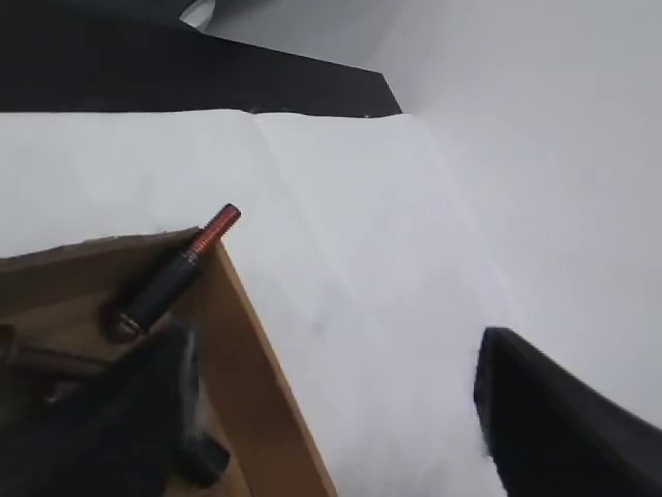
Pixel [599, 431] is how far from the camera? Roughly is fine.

8 centimetres

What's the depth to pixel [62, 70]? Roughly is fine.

26 centimetres

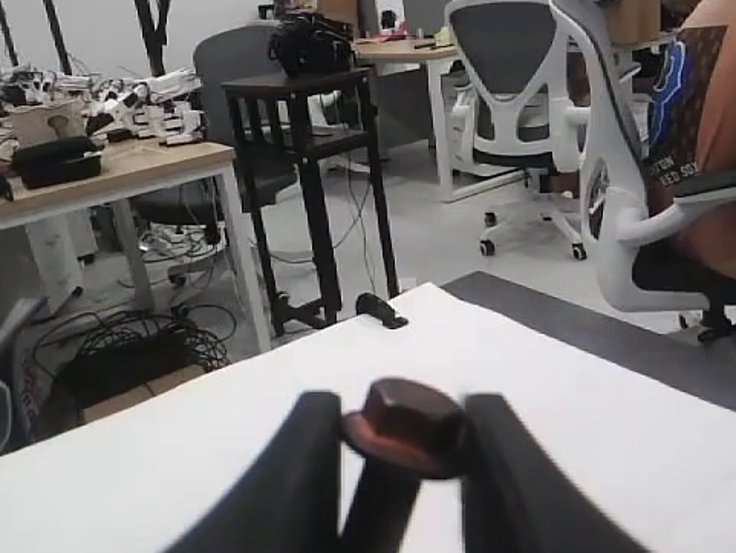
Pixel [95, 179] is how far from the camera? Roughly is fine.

159 centimetres

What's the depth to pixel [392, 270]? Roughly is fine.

231 centimetres

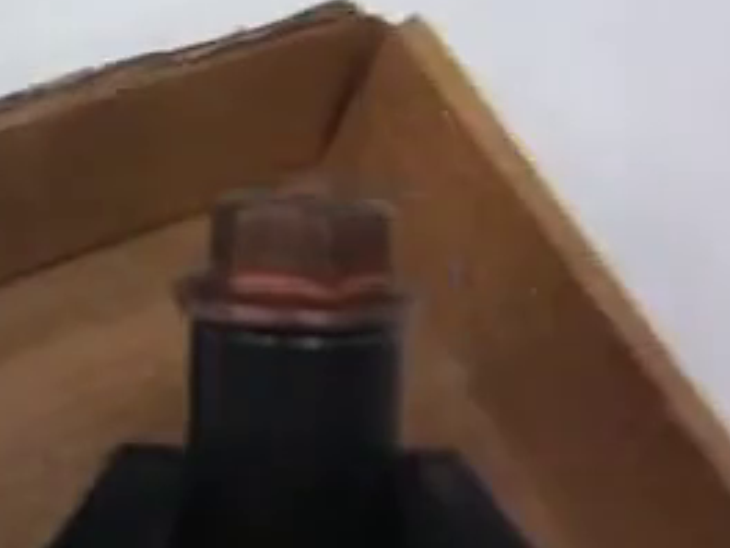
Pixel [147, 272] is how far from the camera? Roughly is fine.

23 centimetres

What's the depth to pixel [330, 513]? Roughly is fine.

11 centimetres

